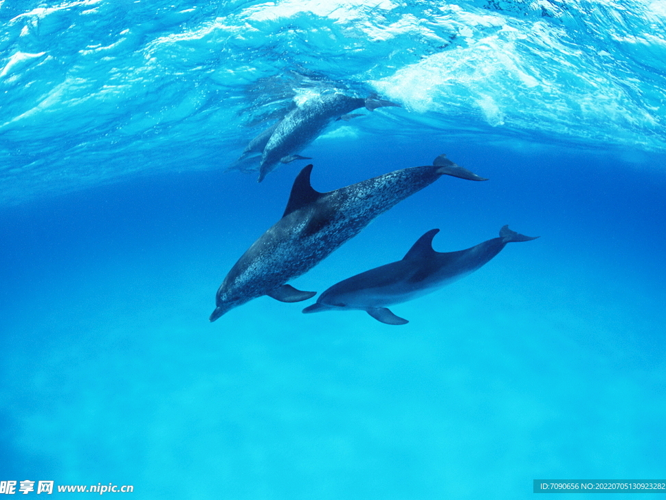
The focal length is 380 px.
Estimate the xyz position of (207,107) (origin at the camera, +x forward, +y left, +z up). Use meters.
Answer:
(19.36, 6.28, 7.10)

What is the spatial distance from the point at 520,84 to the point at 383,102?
35.3ft

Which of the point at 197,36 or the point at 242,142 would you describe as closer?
the point at 197,36

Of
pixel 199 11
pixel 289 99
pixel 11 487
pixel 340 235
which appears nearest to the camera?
pixel 340 235

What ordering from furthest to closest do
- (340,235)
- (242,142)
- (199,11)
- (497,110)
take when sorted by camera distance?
1. (242,142)
2. (497,110)
3. (199,11)
4. (340,235)

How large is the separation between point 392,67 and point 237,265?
12560 mm

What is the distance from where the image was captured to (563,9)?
32.1 feet

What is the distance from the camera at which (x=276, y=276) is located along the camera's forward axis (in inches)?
184

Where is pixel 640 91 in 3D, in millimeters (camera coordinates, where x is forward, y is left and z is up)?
(14986, -12146, 6269)

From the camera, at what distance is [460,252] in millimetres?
5544

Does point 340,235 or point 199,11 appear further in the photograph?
point 199,11

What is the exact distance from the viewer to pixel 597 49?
38.9 feet

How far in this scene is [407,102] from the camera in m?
20.7

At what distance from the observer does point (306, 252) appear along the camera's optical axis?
445 centimetres

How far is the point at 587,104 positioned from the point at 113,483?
24.6 meters

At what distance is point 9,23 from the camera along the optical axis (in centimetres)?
898

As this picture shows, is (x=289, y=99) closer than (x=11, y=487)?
No

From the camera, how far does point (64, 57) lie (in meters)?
11.2

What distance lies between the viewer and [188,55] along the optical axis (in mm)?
12539

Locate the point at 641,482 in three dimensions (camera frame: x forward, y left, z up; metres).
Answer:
(11.03, -8.99, -6.77)

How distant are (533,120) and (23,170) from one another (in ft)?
116

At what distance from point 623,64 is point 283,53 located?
11262 mm

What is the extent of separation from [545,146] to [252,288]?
41.4 meters
